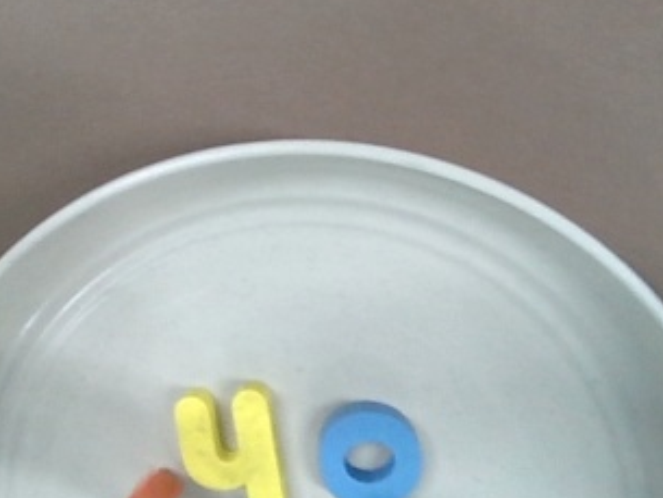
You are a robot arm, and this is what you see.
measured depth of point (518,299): 19.5 cm
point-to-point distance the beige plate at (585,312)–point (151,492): 11.4 cm
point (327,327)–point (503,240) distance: 4.6 cm
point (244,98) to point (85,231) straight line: 4.9 cm
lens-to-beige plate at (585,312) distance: 19.0 cm
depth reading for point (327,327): 20.2 cm
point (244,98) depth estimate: 20.1 cm
